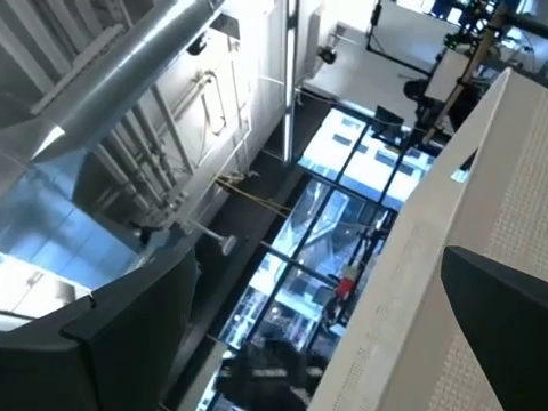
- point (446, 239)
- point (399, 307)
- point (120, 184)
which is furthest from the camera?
point (120, 184)

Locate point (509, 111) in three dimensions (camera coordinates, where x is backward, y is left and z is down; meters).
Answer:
(-0.256, -0.170, -0.068)

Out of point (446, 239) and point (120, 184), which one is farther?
point (120, 184)

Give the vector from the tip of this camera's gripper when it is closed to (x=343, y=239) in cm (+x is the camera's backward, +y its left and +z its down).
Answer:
(-517.7, -98.0, 46.7)

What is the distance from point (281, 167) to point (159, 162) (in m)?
2.099

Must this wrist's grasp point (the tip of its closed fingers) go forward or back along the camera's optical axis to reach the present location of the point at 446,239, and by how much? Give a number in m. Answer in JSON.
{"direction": "forward", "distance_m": 0.118}

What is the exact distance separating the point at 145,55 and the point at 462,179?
2.823 m

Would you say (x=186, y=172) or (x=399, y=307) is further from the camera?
(x=186, y=172)

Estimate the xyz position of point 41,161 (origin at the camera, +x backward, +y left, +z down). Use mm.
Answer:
(-2407, 1464, -277)

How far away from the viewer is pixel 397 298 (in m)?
0.496

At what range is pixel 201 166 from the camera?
506.6 centimetres

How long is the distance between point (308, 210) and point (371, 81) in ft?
7.153

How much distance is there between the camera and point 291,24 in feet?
15.204

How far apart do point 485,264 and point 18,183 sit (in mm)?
2786

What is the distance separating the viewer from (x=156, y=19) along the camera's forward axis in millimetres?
2772

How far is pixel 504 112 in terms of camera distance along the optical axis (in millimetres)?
256

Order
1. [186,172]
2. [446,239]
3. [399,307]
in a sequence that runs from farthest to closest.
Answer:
[186,172]
[399,307]
[446,239]

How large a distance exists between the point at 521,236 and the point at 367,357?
0.304 meters

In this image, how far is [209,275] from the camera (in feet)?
18.163

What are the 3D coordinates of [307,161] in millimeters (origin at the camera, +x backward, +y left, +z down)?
(-5790, -533, -685)

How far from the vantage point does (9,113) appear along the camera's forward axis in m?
2.613

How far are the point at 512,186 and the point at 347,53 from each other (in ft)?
19.728

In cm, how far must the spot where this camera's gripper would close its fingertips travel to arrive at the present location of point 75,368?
7.0

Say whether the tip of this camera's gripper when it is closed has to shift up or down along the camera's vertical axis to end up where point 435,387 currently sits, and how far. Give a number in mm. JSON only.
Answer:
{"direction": "down", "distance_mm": 81}

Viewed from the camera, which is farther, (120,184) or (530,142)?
(120,184)

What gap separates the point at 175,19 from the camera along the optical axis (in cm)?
281.7

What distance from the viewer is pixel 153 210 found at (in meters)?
4.616
